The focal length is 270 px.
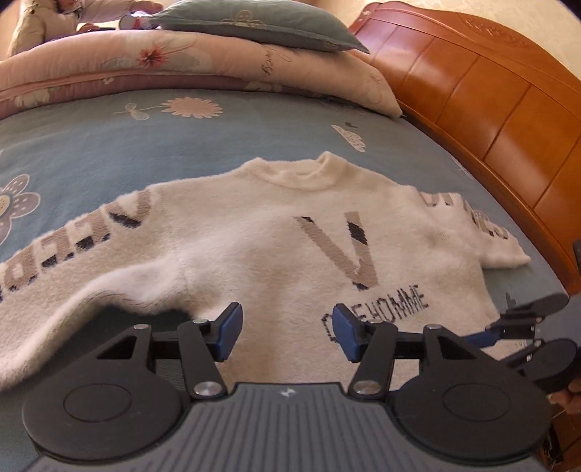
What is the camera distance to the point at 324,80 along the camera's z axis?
0.76 meters

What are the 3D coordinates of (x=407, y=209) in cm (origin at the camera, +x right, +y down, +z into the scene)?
(20.2, -6.1, 43.4)

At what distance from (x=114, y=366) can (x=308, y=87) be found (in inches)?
35.64

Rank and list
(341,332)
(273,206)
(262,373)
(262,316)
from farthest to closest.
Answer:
(273,206) → (262,316) → (262,373) → (341,332)

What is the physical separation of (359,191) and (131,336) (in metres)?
0.41

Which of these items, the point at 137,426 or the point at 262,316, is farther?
the point at 262,316

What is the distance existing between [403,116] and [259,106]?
724 millimetres

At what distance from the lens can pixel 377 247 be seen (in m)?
0.36

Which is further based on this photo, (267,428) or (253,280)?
(253,280)

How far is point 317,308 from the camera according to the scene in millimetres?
268

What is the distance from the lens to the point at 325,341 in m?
0.24

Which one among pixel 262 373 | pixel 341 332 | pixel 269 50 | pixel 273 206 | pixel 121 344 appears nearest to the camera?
pixel 121 344

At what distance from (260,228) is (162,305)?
0.491 ft

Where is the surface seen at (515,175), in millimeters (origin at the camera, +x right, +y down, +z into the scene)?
(754, -232, 649)

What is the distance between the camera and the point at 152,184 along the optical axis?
33.7 cm

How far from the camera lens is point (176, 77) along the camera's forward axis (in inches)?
23.97

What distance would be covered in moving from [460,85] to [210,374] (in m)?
1.19

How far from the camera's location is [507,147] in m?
0.66

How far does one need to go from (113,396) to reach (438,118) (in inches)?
46.75

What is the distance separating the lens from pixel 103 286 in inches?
6.87

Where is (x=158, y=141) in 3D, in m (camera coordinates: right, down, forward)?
(-0.232, -0.185, 0.416)

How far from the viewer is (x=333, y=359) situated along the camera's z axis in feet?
0.77

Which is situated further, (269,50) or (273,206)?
(269,50)
